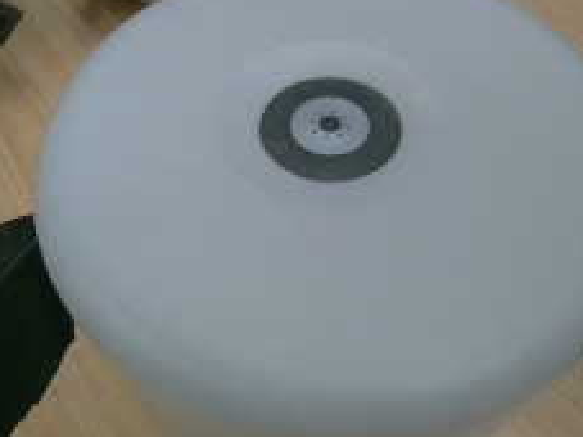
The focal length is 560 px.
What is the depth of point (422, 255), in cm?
5.9
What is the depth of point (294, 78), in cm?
7.4
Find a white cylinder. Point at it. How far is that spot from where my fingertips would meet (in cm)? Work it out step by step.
Where the fingertips would meet: at (317, 237), depth ≈ 11.2 cm
White cylinder: at (340, 224), depth ≈ 6.2 cm
Ahead = object depth - fingertip depth = 6.2 - 11.2 = -5.0 cm
Right of the fingertips ≈ -0.2 cm
Down from the fingertips ≈ -0.5 cm
Total distance = √(ahead² + right² + down²) = √((-5.0)² + (-0.2)² + (-0.5)²) = 5.0 cm
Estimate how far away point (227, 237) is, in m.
0.061
